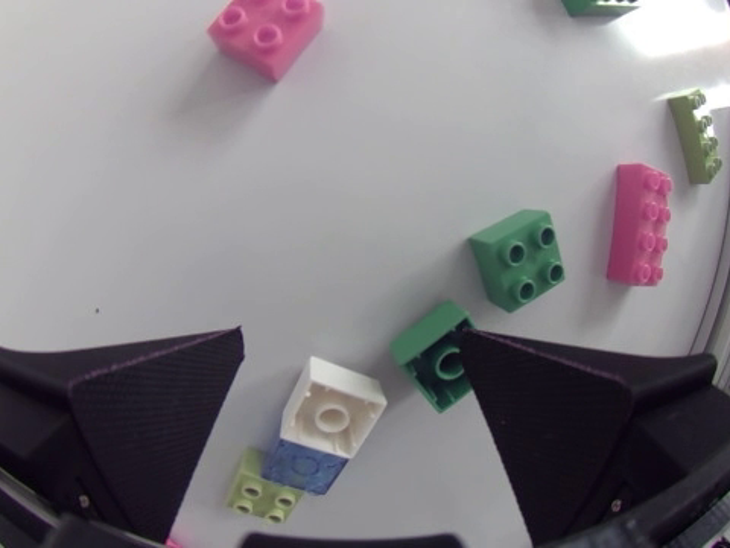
estimated depth of the spot at (75, 323) - 12.3 centimeters
viewer distance to the green brick at (441, 353) - 12.5 centimeters
range to the spot at (312, 168) - 12.5 centimeters
the spot at (186, 270) z distance from camera - 12.6 centimeters
the white brick at (333, 411) z-depth - 12.7 centimeters
